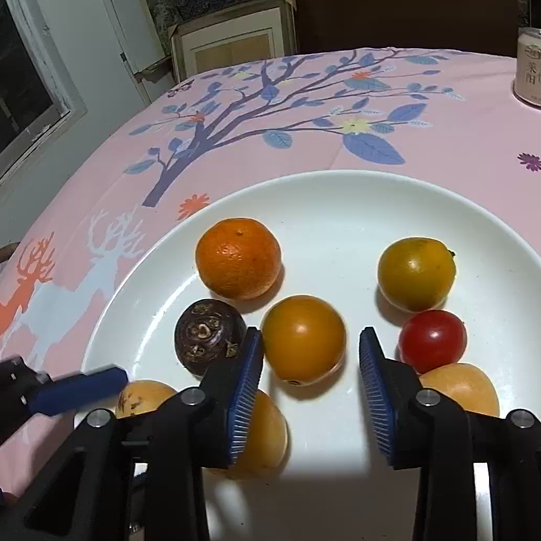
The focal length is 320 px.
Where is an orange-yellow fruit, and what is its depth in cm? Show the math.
Pixel: (303, 331)
Edges: (297, 295), (312, 382)
Apparent size = sqrt((312 - 297)^2 + (382 - 295)^2) = 88 px
Actual size ≈ 3.8 cm
Depth = focal length * actual size / apparent size = 320 * 3.8 / 88 = 13.8 cm
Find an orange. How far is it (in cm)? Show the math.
Pixel: (238, 255)
Edges: (195, 259), (280, 259)
Apparent size = 280 - 195 = 85 px
Actual size ≈ 4.7 cm
Depth = focal length * actual size / apparent size = 320 * 4.7 / 85 = 17.7 cm
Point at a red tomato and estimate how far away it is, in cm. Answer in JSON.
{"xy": [434, 338], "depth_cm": 12.6}
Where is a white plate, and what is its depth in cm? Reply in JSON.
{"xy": [337, 513], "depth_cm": 10.8}
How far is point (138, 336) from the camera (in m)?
0.17
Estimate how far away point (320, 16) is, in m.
0.99
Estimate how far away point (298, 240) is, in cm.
20.4
